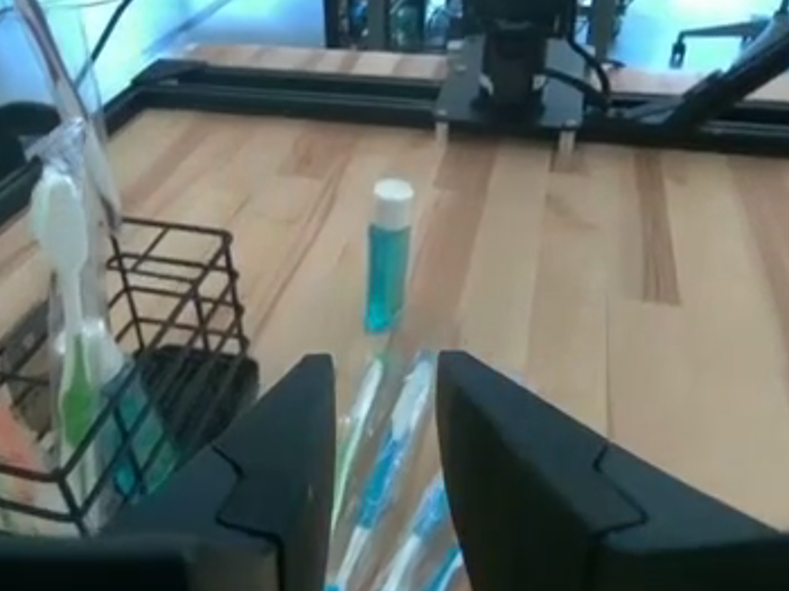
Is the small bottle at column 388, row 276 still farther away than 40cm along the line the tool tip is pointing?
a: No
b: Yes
a
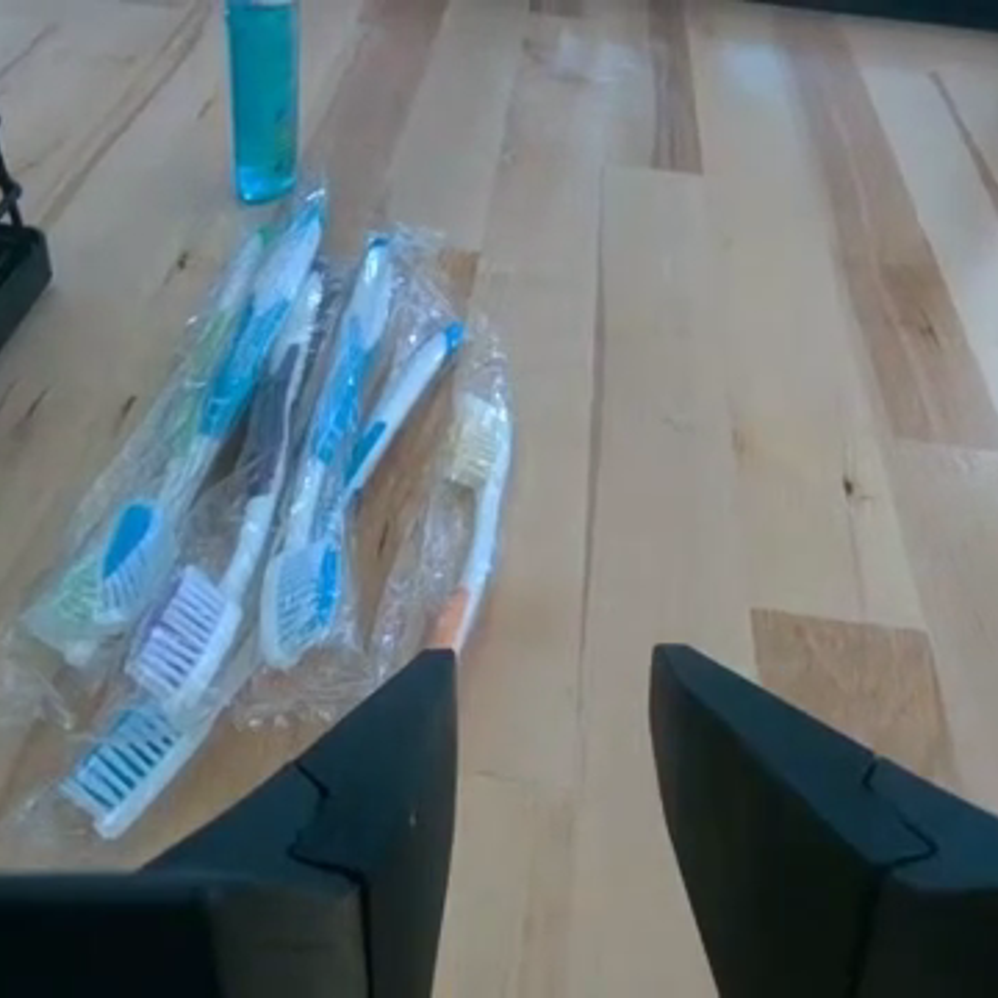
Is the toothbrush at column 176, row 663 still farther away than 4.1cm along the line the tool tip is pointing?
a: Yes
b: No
a
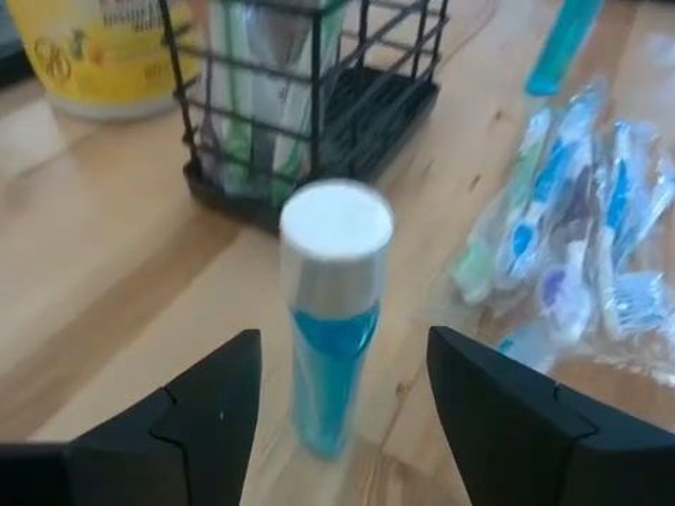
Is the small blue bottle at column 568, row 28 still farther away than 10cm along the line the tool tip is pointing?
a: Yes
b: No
a
